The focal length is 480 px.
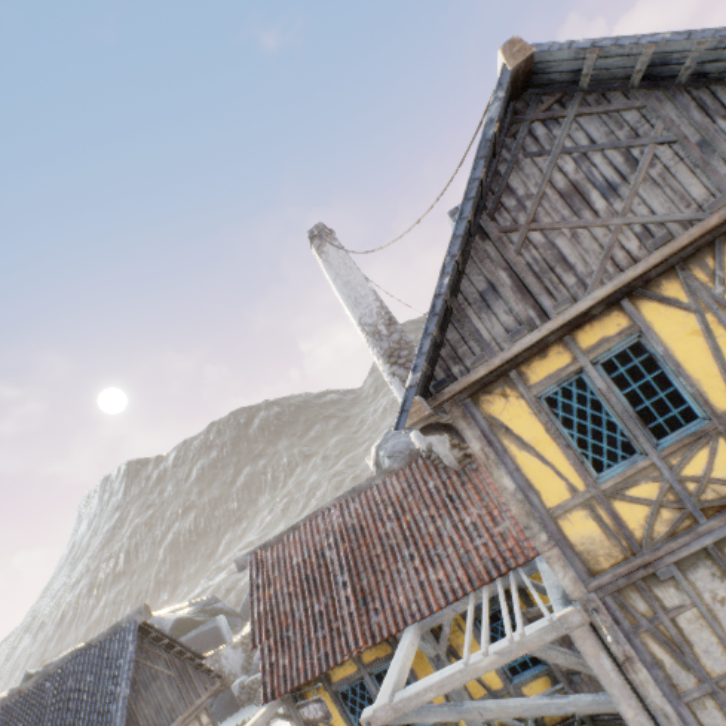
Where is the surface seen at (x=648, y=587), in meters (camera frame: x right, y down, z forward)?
(3.43, 2.73, 5.61)

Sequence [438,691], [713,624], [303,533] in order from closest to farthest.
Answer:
[713,624]
[438,691]
[303,533]

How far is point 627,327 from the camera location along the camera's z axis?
19.9ft

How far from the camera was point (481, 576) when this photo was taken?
28.2ft

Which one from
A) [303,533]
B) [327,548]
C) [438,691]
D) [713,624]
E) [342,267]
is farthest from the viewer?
[342,267]

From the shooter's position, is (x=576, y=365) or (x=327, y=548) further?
(x=327, y=548)

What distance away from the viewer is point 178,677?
40.7 feet

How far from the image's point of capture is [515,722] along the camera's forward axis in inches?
322

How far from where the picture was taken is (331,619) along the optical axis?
9.77 m

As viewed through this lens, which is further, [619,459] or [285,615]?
[285,615]

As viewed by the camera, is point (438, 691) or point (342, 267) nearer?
point (438, 691)

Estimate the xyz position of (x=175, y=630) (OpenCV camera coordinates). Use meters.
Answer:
(-11.63, 16.65, 27.65)

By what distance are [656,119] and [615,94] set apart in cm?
60

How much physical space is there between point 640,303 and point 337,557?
26.2 feet

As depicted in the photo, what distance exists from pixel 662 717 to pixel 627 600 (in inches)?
53.8

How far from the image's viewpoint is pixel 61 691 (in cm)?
1162

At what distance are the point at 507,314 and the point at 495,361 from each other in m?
0.63

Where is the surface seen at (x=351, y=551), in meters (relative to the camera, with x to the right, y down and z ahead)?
(-0.29, 4.43, 10.68)

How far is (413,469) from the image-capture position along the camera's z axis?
447 inches

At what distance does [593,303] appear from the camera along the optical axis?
19.5 feet

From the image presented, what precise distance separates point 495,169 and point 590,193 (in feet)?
3.95

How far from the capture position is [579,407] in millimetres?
6075

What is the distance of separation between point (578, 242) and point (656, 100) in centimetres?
187
